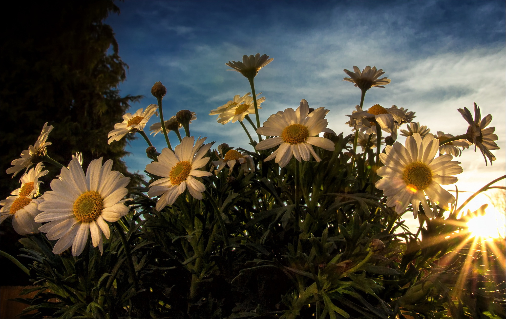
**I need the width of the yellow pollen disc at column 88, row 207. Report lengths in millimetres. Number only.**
16

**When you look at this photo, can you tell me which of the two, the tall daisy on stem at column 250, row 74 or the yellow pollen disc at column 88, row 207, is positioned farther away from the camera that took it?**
tall daisy on stem

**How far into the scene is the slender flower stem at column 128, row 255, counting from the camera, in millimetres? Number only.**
223

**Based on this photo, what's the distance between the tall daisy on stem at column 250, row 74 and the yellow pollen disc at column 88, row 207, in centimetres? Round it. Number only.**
13

